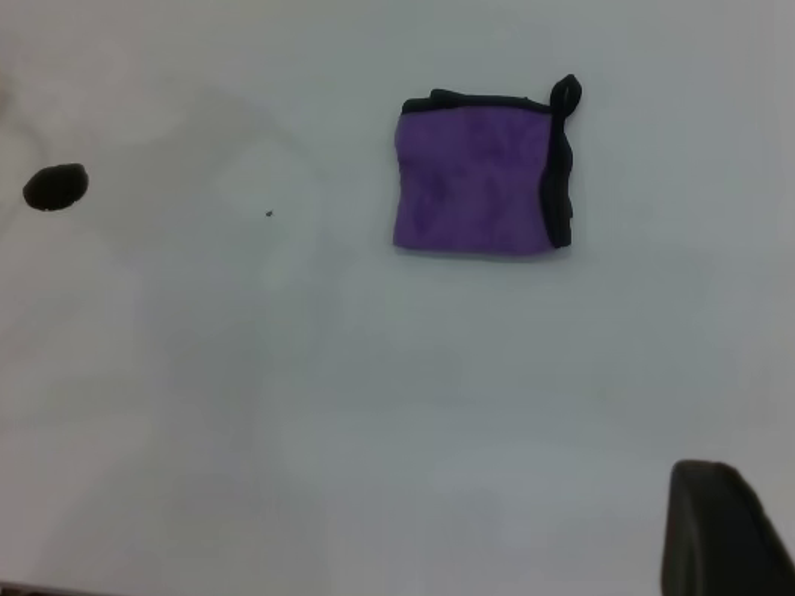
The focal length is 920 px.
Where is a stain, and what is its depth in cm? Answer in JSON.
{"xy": [56, 186], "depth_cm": 62.3}
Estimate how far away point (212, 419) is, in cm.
52.3
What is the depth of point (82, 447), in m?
0.522
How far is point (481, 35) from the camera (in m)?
0.661
